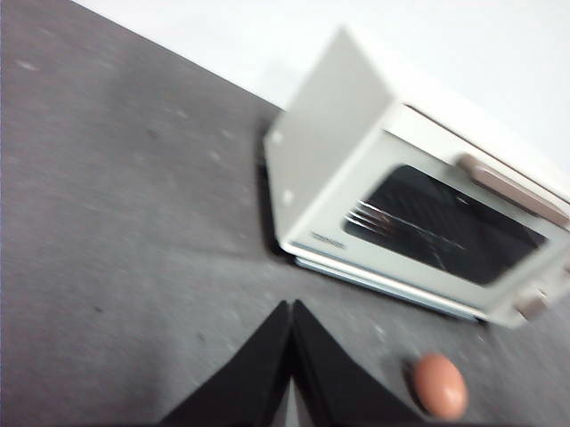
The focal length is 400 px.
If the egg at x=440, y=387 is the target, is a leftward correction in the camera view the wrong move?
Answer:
yes
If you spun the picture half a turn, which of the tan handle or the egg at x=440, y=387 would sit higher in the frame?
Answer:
the egg
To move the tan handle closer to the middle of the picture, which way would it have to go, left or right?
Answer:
left
